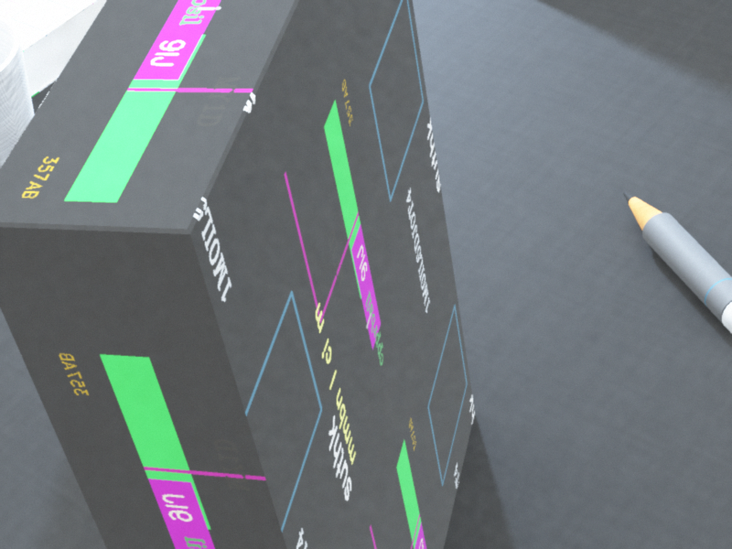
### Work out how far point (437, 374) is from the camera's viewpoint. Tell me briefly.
Point (437, 374) sits about 566 mm away.

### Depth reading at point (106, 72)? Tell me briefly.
372 mm.

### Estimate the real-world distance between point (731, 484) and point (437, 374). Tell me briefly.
I'd say 132 mm.

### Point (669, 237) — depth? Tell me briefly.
I'd estimate 683 mm.

